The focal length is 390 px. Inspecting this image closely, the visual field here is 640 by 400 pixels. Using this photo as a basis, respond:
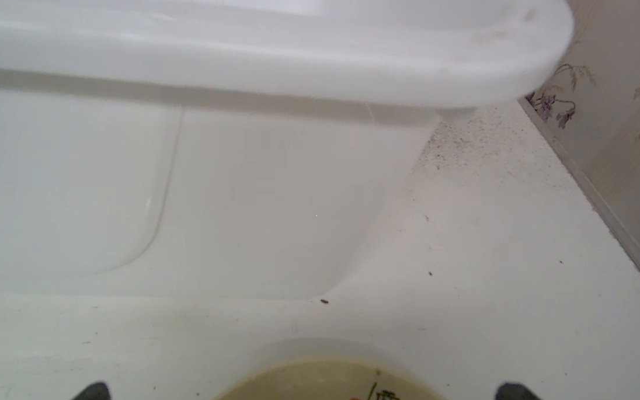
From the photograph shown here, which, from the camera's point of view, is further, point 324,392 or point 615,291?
point 615,291

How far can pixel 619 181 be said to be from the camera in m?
0.355

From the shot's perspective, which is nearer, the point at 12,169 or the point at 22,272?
the point at 12,169

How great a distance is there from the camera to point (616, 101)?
357 mm

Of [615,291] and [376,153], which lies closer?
[376,153]

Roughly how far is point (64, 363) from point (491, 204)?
0.249m

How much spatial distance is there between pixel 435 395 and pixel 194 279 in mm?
111

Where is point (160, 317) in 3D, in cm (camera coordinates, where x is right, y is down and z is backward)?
(-7.5, 5.1, -18.2)

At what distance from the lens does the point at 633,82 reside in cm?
34.3

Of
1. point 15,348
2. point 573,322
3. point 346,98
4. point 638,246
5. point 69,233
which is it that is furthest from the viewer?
point 638,246

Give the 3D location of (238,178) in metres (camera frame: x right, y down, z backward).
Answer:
(-0.025, -0.006, -0.118)

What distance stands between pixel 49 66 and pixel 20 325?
14.4 centimetres

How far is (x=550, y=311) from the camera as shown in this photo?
0.726 feet

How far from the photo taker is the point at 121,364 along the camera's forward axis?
6.57 inches

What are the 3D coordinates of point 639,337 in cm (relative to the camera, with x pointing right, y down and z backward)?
(16.9, 6.8, -22.2)

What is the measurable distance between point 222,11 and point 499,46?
57 mm

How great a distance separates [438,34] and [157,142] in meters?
0.074

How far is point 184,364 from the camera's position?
0.564ft

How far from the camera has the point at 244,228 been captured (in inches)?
5.52

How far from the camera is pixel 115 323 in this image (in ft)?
0.580

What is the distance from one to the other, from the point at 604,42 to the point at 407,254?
30.0 centimetres

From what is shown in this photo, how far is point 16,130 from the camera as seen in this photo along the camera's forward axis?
0.098m

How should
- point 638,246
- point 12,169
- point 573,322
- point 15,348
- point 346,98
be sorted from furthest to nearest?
point 638,246
point 573,322
point 15,348
point 12,169
point 346,98
